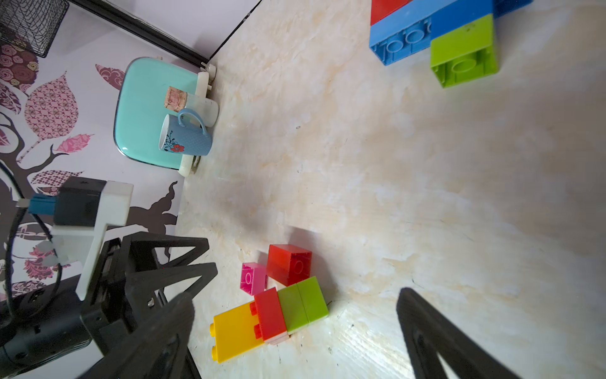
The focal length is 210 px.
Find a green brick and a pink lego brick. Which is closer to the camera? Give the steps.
Green brick: pixel (464, 50), depth ~ 13.1 cm
Pink lego brick: pixel (253, 279), depth ~ 27.2 cm
Depths: 13.1 < 27.2
Closer to the camera: green brick
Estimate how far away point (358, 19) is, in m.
0.243
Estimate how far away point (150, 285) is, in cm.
19.4
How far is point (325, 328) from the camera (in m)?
0.207
